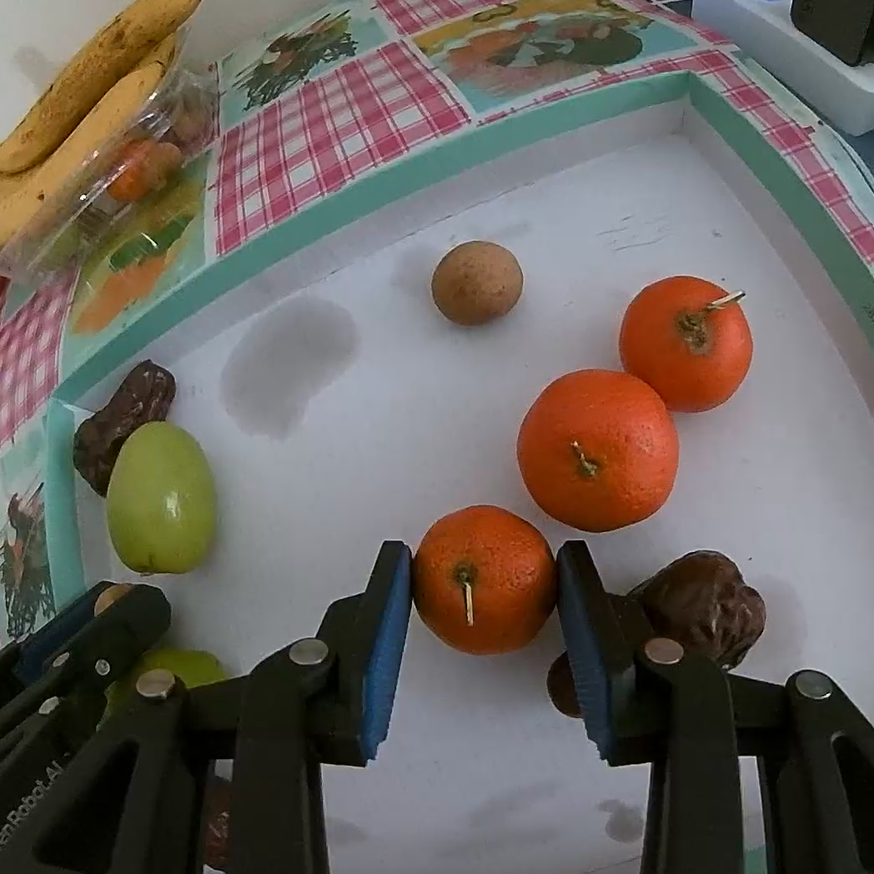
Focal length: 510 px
Q1. If the arm adds an item to the left end of the row formed by the small brown ball near <479, 278> and the smooth green fruit near <158, 497>, which one does it go next to, the small brown ball near <479, 278> or the smooth green fruit near <158, 497>?
a: the smooth green fruit b: the small brown ball
A1. a

Q2. If a marble started at the orange near <599, 448> and rolled straight toward the left edge of the photo, would it cross the photo's centre line?
a: yes b: no
A2. a

Q3. If the robot visits the smooth green fruit near <158, 497> first and then the orange near <599, 448>, which way does it travel between them, right or left?
a: right b: left
A3. a

Q4. In standard image coordinates, is the x value of the wrinkly dark fruit near <145, 395> greater than half the image width?
a: no b: yes
A4. a

Q5. If this photo were rotated 90 degrees counterclockwise, would the wrinkly dark fruit near <145, 395> end up nearer the bottom or top?
a: top b: bottom
A5. b

